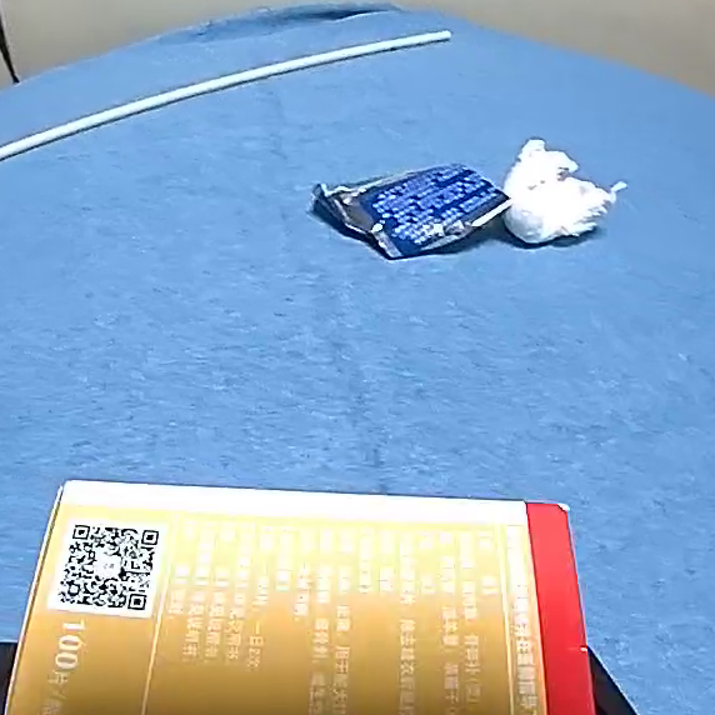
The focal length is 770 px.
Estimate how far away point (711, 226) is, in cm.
38.2
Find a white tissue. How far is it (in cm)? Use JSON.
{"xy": [554, 205], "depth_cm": 34.6}
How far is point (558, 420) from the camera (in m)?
0.287
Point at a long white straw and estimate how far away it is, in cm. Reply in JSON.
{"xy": [436, 36], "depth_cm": 59.6}
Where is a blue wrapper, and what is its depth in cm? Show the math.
Location: (415, 211)
Edge pixels: (340, 226), (507, 196)
Span in the image = sqrt((507 - 340)^2 + (226 - 196)^2) = 170 px
Real span ≈ 8.4 cm
Depth = focal length * real span / span in the image = 770 * 8.4 / 170 = 38.0 cm
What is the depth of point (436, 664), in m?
0.098
